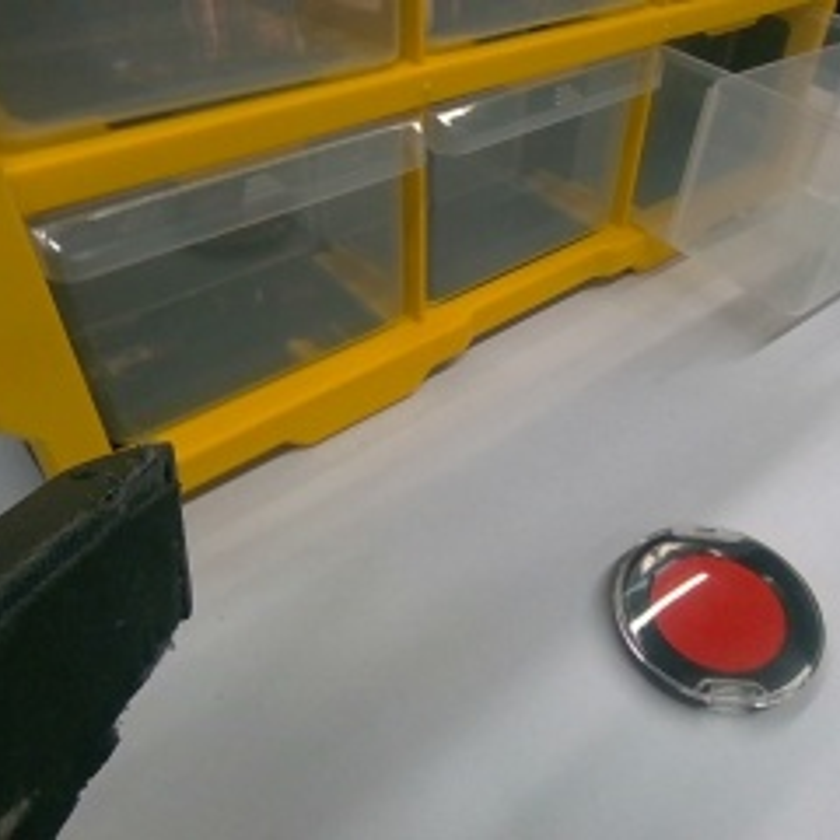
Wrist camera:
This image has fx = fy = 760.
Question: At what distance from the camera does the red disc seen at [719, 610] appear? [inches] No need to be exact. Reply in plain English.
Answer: Seen from the camera, the red disc seen at [719, 610] lies at a depth of 9 inches.

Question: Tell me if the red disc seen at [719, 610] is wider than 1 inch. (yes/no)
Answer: yes

